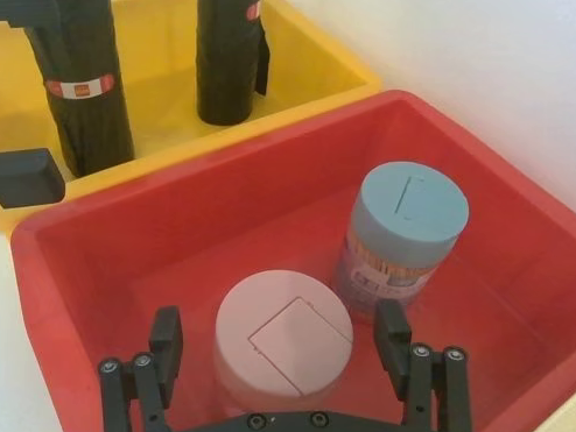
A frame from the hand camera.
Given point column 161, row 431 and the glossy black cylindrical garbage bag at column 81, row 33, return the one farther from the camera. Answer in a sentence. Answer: Comparing how far point column 161, row 431 and the glossy black cylindrical garbage bag at column 81, row 33 are from the camera, the farther is the glossy black cylindrical garbage bag at column 81, row 33.
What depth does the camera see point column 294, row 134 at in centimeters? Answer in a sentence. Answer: As far as I can tell, point column 294, row 134 is 24.7 centimeters from the camera.
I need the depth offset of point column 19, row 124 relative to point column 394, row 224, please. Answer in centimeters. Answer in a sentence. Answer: The additional distance from the camera to point column 19, row 124, beyond point column 394, row 224, is 12.4 centimeters.
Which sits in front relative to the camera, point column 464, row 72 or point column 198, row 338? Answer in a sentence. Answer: Of point column 198, row 338 and point column 464, row 72, the one nearer the lens is point column 198, row 338.
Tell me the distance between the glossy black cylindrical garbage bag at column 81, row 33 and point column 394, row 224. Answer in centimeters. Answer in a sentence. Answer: The glossy black cylindrical garbage bag at column 81, row 33 and point column 394, row 224 sit about 17.4 centimeters from each other.
